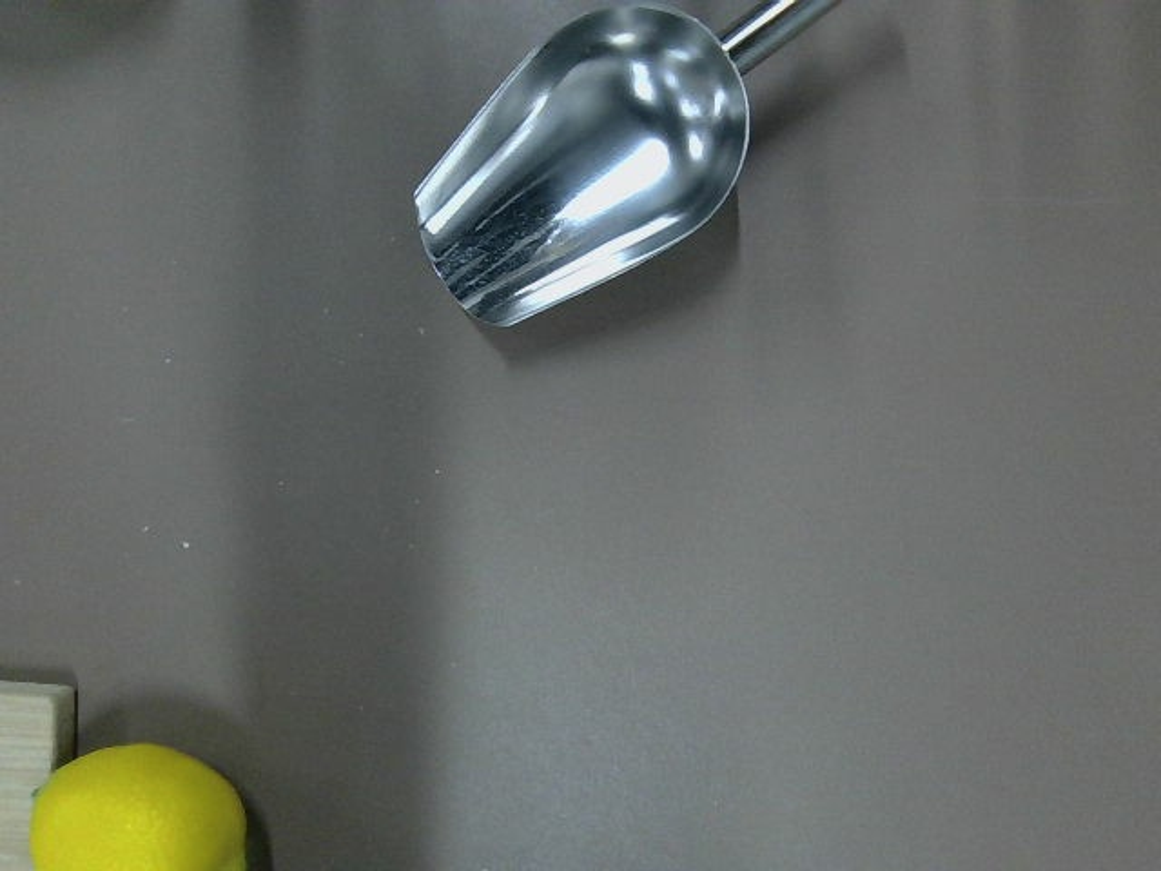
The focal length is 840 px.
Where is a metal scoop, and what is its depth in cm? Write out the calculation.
Location: (606, 149)
Opposite edges: (556, 36), (704, 222)
Size in the image = √((704 − 556)² + (222 − 36)²) = 238 px
Physical size ≈ 9.5 cm
Depth = focal length × physical size / size in the image = 840 × 9.5 / 238 = 33.5 cm
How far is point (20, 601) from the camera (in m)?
0.381
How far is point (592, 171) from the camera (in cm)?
34.4
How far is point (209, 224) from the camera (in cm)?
37.6
